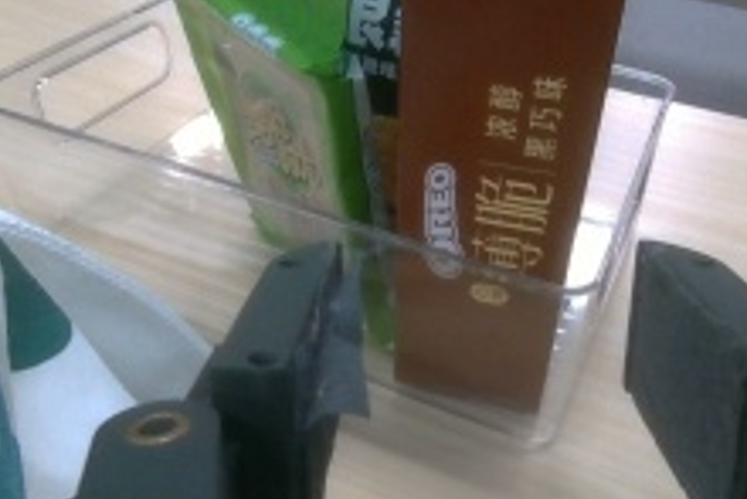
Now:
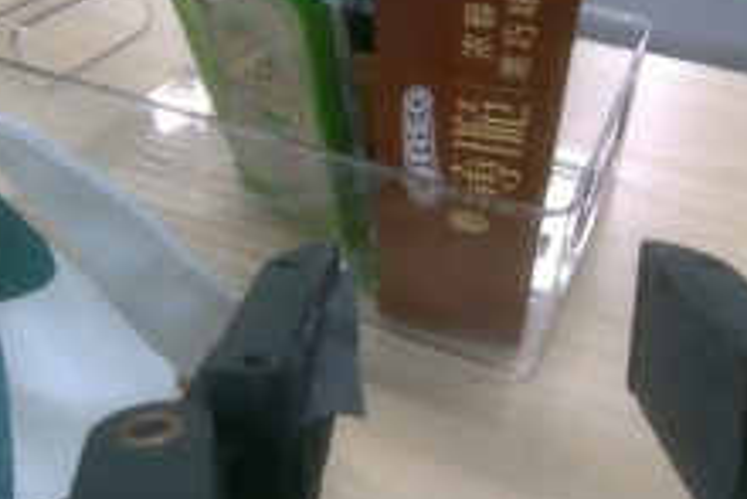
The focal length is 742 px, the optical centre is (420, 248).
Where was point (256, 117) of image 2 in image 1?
[275, 175]
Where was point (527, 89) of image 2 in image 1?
[552, 170]
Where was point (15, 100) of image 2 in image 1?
[35, 153]
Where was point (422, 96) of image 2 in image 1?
[445, 173]
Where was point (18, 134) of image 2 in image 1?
[42, 240]
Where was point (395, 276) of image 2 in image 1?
[412, 342]
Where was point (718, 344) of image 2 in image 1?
on the gripper
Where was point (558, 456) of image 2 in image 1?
out of view
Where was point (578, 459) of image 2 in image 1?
out of view
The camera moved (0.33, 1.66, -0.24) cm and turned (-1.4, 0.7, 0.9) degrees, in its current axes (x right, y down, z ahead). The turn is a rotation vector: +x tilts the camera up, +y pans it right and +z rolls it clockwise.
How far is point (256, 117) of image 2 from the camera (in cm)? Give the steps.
Same point in image 1: (275, 175)
Lens distortion: small
With the camera's turn undone = (275, 175) rotated by (1.4, -0.7, -0.9) degrees = (264, 159)
Disparity in y = 159 − 117 = 42 px
Pixels from centre = 159 − 248 = -89 px
Depth = (focal length × move down − pixels from centre × move ahead) ÷ disparity = (742 × 1.66 − (-89) × (-0.24)) ÷ 42 = (1231.72 − 21.36) ÷ 42 = 1210.36 ÷ 42 = 28.8 cm
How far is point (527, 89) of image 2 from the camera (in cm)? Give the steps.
Same point in image 1: (552, 170)
Lens distortion: small
With the camera's turn undone = (552, 170) rotated by (1.4, -0.7, -0.9) degrees = (542, 150)
Disparity in y = 150 − 89 = 61 px
Pixels from centre = 150 − 248 = -98 px
Depth = (focal length × move down − pixels from centre × move ahead) ÷ disparity = (742 × 1.66 − (-98) × (-0.24)) ÷ 61 = (1231.72 − 23.52) ÷ 61 = 1208.2 ÷ 61 = 19.8 cm
